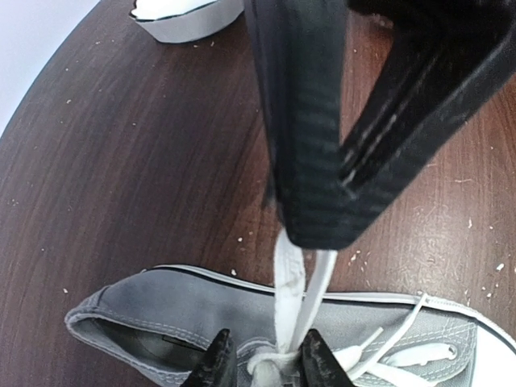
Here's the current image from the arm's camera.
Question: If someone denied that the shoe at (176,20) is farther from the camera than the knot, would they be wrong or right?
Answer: wrong

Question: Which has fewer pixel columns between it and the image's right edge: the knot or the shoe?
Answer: the knot

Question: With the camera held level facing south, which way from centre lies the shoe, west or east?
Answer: east

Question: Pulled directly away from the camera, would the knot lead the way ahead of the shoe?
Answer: no

